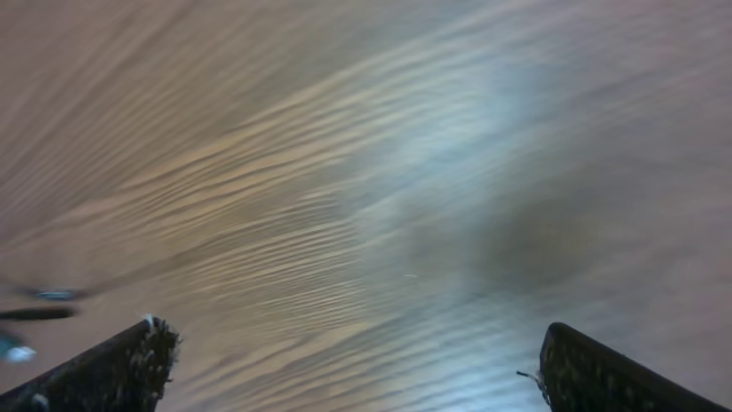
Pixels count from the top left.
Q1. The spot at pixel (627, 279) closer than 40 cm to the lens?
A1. yes

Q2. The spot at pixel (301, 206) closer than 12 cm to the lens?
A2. no

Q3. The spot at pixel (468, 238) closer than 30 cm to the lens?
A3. yes

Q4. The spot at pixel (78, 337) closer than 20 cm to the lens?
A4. no

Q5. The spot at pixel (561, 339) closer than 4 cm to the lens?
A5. no

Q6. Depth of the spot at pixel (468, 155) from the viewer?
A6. 8.9 in

